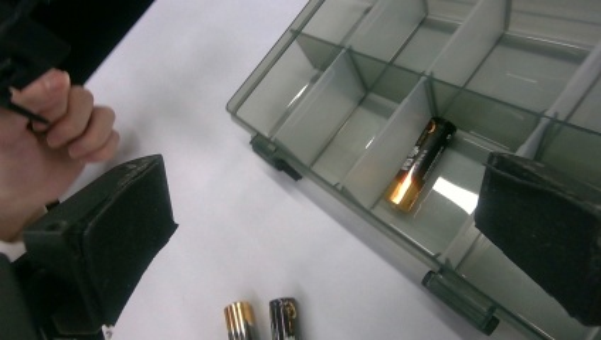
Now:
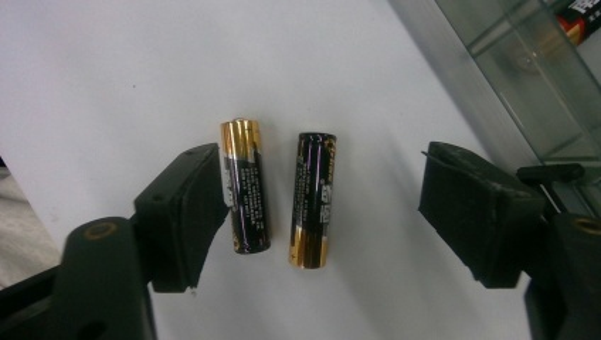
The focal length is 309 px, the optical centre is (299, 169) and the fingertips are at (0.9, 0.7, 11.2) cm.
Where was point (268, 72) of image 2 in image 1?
[252, 265]
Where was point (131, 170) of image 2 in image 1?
out of view
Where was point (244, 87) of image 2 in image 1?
[240, 279]
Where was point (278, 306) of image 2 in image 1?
out of view
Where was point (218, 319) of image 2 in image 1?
out of view
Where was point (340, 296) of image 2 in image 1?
out of view
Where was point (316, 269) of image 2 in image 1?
out of view
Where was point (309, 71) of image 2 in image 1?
[275, 257]
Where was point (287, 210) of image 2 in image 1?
out of view
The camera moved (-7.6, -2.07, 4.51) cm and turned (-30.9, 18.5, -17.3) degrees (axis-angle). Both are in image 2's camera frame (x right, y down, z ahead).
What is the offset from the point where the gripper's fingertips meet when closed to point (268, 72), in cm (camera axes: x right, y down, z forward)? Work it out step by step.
Match in image 1: (252, 265)
Lens distortion: small
Without the rotation = (252, 265) rotated by (30.9, -18.5, 17.3) degrees = (137, 59)
Parallax in x = 137 - 268 = -131 px
Pixels from centre = 137 - 299 = -162 px
Depth = (focal length · move right - pixels from centre · move ahead) / parallax = (309 · (-7.6) - (-162) · 4.51) / (-131) = (-2348.4 - (-730.62)) / (-131) = -1617.78 / (-131) = 12.3 cm
Right of the camera = (x - centre x) · depth / focal length = (268 - 299) · 12.3 / 309 = -1.2 cm
Down from the camera = (y - centre y) · depth / focal length = (72 - 169) · 12.3 / 309 = -3.9 cm
Offset = (right, down, depth) - fingertips = (-1.2, -3.9, 12.3) - (0.9, 0.7, 11.2) = (-2.1, -4.6, 1.1) cm
If I closed now, would that point be between the fingertips? no
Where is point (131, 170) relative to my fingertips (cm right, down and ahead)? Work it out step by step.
Match in image 1: out of view, so can't triangulate
Depth by eye ≈ 13.0 cm
Right of the camera = (x - centre x) · depth / focal length = (131 - 299) · 13.0 / 309 = -7.1 cm
Down from the camera = (y - centre y) · depth / focal length = (170 - 169) · 13.0 / 309 = 0.0 cm
Offset = (right, down, depth) - fingertips = (-7.1, 0.0, 13.0) - (0.9, 0.7, 11.2) = (-8.0, -0.7, 1.8) cm
If I closed now, would that point be between the fingertips? no
